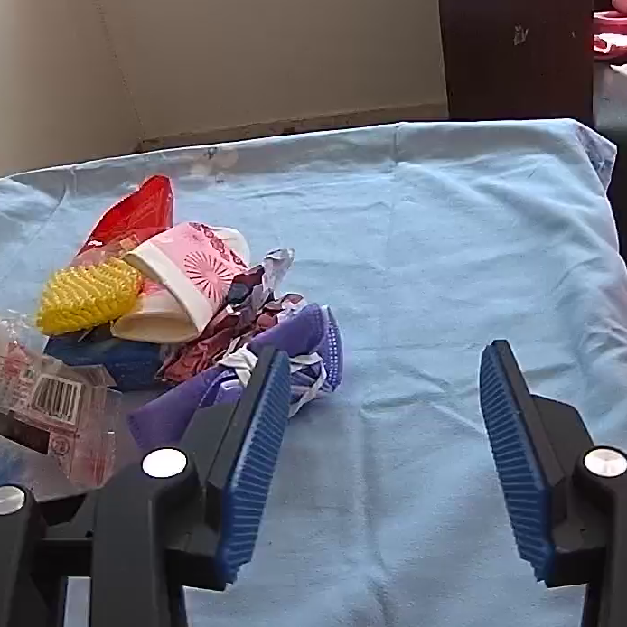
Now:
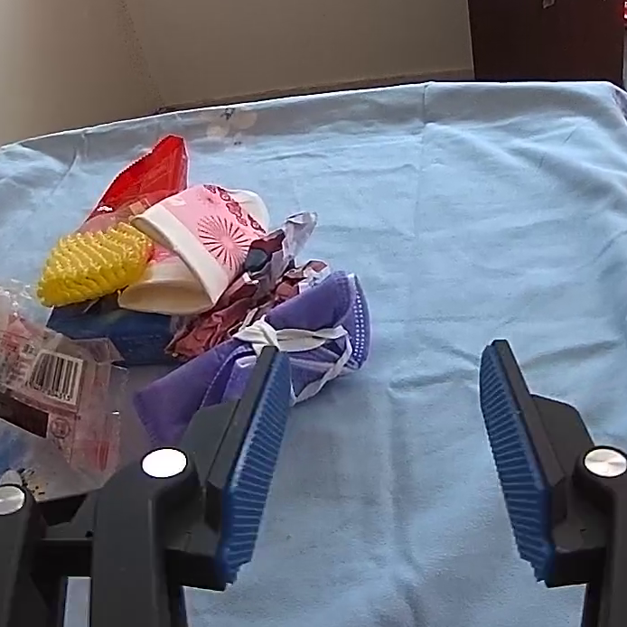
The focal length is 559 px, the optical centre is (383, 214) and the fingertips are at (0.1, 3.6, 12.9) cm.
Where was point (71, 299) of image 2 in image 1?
[68, 328]
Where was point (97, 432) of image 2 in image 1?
[93, 450]
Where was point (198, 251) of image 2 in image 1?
[185, 284]
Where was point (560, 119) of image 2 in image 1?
[524, 156]
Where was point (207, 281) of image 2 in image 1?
[193, 312]
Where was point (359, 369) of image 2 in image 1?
[333, 393]
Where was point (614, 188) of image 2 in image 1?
[573, 222]
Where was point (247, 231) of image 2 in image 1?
[229, 266]
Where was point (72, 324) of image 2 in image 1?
[68, 352]
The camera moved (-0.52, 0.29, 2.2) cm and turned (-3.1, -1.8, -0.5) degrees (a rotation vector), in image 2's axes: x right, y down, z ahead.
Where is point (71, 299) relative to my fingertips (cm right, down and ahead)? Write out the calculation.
Same point in image 1: (68, 328)
Lens distortion: too large to triangulate
Depth ≈ 21.3 cm
Right of the camera ≈ -13.5 cm
Down from the camera ≈ 3.7 cm
Offset = (right, down, depth) − fingertips = (-13.5, 3.7, 21.3) − (0.1, 3.6, 12.9) = (-13.6, 0.1, 8.4) cm
Would closing now pinch that exact spot? no
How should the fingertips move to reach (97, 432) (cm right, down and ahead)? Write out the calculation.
Same point in image 1: (93, 450)
Lens distortion: too large to triangulate
Depth ≈ 18.1 cm
Right of the camera ≈ -10.9 cm
Down from the camera ≈ 8.3 cm
Offset = (right, down, depth) − fingertips = (-10.9, 8.3, 18.1) − (0.1, 3.6, 12.9) = (-11.0, 4.7, 5.2) cm
Would closing now pinch that exact spot? no
